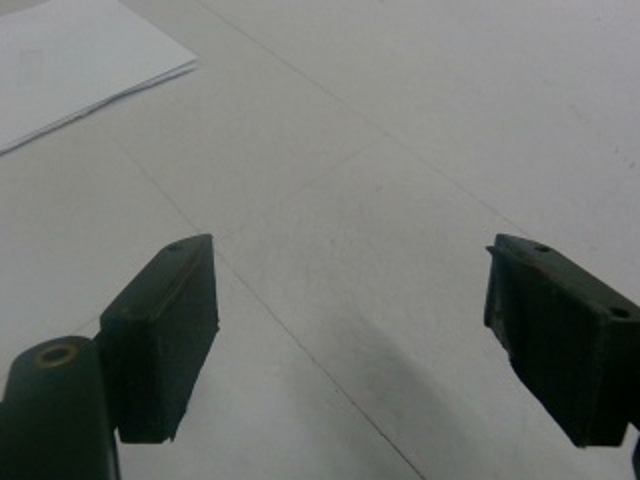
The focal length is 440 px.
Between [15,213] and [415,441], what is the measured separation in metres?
0.155

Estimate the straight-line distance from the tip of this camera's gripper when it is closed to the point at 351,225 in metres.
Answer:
0.051

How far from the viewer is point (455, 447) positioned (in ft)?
0.393

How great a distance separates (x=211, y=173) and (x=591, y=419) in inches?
5.70

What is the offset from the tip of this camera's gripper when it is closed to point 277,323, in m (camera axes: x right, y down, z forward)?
(-0.021, 0.020, 0.025)

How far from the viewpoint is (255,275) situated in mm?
147

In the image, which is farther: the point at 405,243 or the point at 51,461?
the point at 405,243

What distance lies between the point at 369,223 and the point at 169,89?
4.52 inches

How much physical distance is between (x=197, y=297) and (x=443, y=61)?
7.82 inches

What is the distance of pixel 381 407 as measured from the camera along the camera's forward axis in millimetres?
125

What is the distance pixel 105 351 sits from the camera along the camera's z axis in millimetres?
67

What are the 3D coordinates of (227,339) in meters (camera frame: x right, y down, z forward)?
(-0.029, 0.030, 0.133)

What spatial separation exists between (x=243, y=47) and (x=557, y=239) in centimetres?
17.3

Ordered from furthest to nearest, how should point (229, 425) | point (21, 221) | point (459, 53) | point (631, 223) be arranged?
1. point (459, 53)
2. point (631, 223)
3. point (21, 221)
4. point (229, 425)

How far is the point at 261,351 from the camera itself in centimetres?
13.2

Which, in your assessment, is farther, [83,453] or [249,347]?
[249,347]

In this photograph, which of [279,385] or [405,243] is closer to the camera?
[279,385]

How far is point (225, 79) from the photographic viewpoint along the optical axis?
0.678ft

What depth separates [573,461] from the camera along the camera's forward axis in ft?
0.393

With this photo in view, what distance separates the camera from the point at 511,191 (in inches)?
7.00

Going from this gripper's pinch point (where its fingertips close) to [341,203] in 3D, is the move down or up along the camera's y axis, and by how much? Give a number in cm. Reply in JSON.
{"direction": "up", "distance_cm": 2.1}

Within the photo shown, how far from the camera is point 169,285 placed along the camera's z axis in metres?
0.076

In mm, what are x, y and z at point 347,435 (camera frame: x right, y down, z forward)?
(7, 54, 120)

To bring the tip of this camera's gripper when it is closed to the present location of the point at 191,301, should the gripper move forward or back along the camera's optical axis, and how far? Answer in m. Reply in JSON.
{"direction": "back", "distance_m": 0.031}

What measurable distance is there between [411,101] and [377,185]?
0.059 meters

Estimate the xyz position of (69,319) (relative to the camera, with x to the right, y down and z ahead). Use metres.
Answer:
(-0.078, 0.025, 0.133)

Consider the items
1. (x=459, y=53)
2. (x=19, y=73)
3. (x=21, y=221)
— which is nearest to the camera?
(x=21, y=221)
